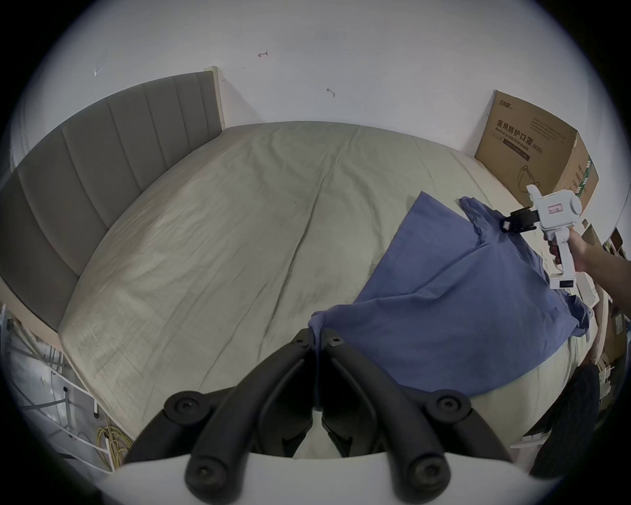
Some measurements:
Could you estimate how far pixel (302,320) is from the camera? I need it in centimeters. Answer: Estimated at 19.7 centimeters.
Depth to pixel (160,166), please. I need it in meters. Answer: Around 0.455 meters.
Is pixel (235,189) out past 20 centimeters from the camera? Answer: Yes
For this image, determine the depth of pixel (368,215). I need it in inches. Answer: 12.4 inches, roughly.
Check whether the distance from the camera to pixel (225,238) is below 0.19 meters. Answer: No
